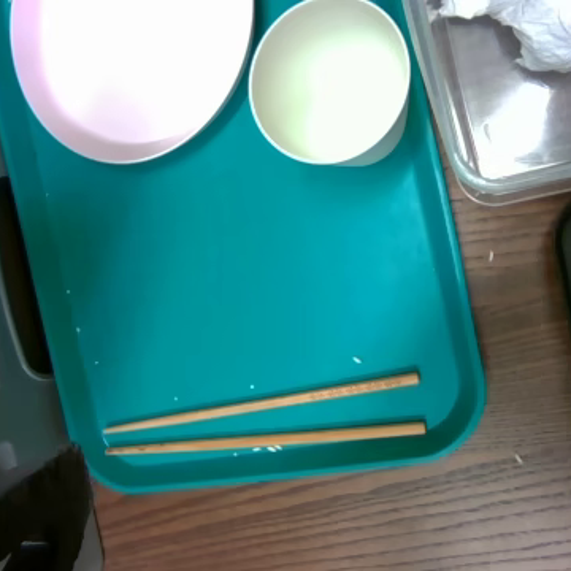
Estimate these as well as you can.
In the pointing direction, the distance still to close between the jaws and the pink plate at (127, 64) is 31 cm.
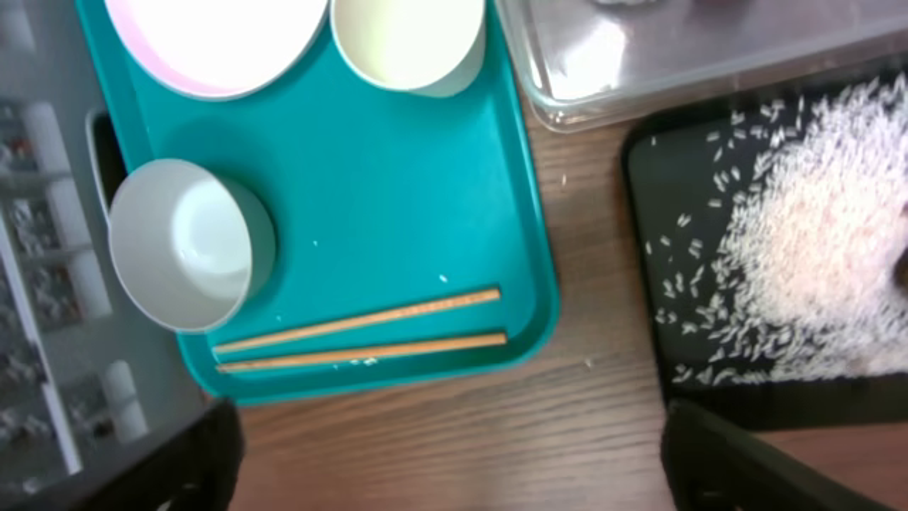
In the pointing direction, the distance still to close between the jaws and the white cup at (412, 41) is 18 cm.
